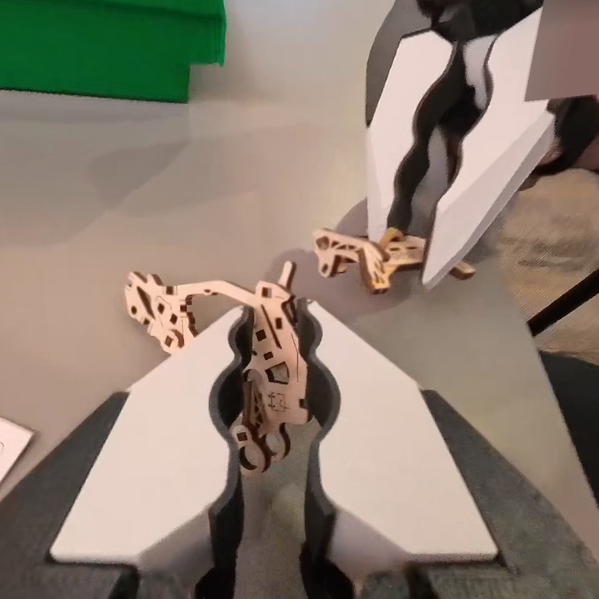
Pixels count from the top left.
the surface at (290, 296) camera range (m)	0.142
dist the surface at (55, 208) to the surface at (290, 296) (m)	0.135
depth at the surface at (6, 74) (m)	0.233
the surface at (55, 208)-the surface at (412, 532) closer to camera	surface at (412, 532)
